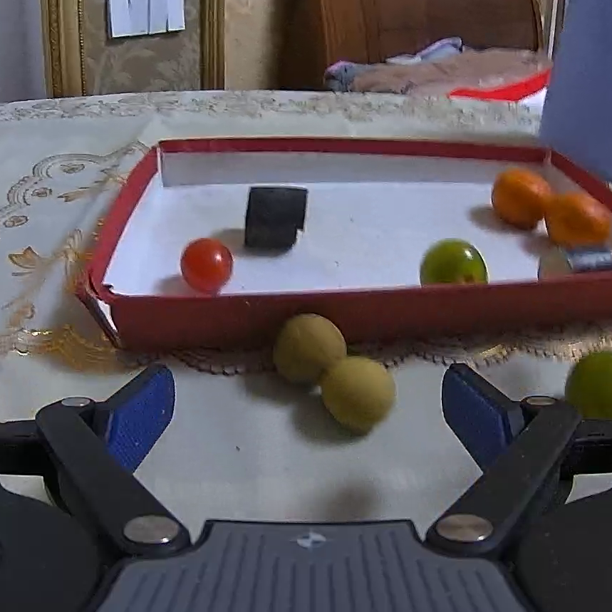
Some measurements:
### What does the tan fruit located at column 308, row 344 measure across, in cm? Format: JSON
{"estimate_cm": 3}

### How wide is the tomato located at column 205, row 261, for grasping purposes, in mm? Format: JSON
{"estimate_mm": 26}

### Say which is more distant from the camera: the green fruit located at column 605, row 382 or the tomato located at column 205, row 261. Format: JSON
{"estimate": "tomato"}

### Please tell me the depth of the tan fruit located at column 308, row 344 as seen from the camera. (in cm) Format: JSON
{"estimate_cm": 20}

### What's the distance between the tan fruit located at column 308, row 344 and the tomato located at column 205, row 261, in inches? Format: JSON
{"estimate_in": 3}

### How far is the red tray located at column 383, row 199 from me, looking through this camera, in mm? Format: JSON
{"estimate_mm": 371}

